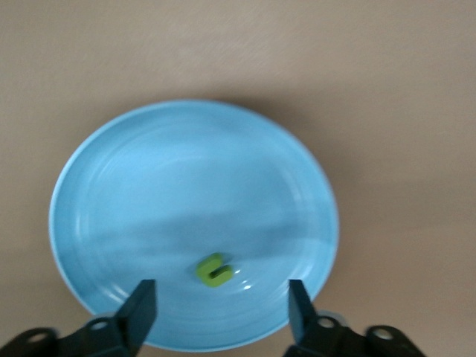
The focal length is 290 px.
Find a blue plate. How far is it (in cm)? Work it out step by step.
Position in the image: (193, 216)
Opposite edges: (49, 226), (338, 226)
Size in the image = 338 - 49 = 289 px
Actual size ≈ 19.5 cm
Distance = focal length · actual size / size in the image = 290 · 19.5 / 289 = 19.6 cm
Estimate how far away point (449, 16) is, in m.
0.186
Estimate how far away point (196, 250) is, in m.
0.225
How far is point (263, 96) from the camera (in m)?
0.196
